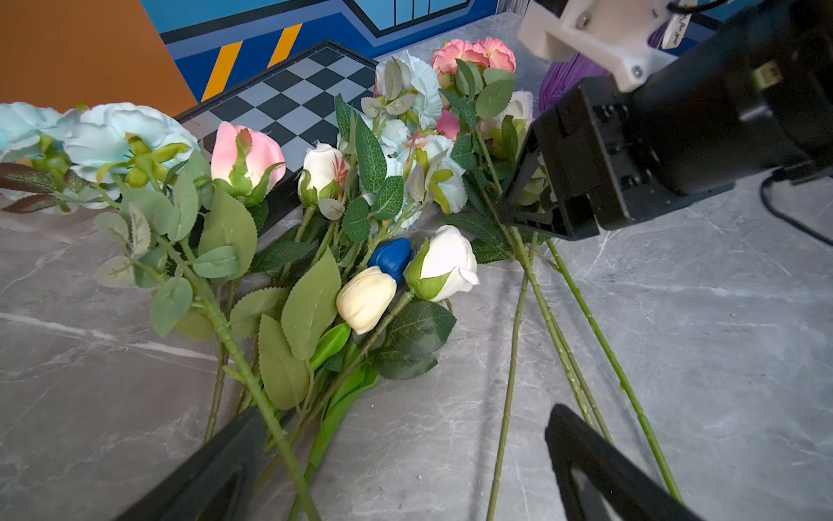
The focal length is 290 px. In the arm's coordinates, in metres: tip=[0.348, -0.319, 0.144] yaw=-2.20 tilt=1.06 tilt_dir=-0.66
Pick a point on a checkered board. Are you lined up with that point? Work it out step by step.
Checkered board: at (282, 103)
Spot straight below the gripper: (399, 444)
Offset right in the image: about -0.137 m
Offset up in the image: about 0.307 m
Image right, in the arm's axes = (cos(yaw), sin(yaw)) = (cos(-2.20), sin(-2.20)) = (-0.589, -0.808)
Image up, in the arm's axes = (-sin(yaw), cos(yaw)) = (0.808, -0.589)
Move = offset right * image right + offset up * image up = -0.137 * (-0.589, -0.808) + 0.307 * (0.808, -0.589) = (0.329, -0.070) m
Target = tip + move = (0.348, -0.319) + (0.329, -0.070) = (0.677, -0.389) m
Distance to move = sqrt(0.329^2 + (-0.070)^2) = 0.336 m
Lined up (within 0.02 m)? 0.336 >= 0.02, so no
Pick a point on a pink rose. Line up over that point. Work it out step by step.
Pink rose: at (493, 47)
Spot straight below the gripper: (399, 444)
Offset right in the image: about 0.089 m
Offset up in the image: about 0.321 m
Image right, in the arm's axes = (cos(yaw), sin(yaw)) = (cos(-2.20), sin(-2.20)) = (-0.589, -0.808)
Image up, in the arm's axes = (-sin(yaw), cos(yaw)) = (0.808, -0.589)
Move = offset right * image right + offset up * image up = 0.089 * (-0.589, -0.808) + 0.321 * (0.808, -0.589) = (0.207, -0.261) m
Target = tip + move = (0.348, -0.319) + (0.207, -0.261) = (0.555, -0.580) m
Distance to move = sqrt(0.207^2 + (-0.261)^2) = 0.333 m
Lined up before moving (within 0.02 m)? 0.333 >= 0.02, so no
